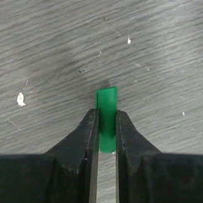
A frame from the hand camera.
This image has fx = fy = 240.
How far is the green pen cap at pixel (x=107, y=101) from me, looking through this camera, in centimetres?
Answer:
That's 13.9 cm.
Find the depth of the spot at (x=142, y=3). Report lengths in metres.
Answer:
0.138 m, roughly.
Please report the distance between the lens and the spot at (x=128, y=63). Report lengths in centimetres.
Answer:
Close to 15.0 cm.
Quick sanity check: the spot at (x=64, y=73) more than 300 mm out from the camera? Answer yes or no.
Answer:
No.
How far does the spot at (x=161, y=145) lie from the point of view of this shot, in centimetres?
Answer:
17.0 cm from the camera.
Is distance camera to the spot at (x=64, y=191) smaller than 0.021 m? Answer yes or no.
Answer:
No.
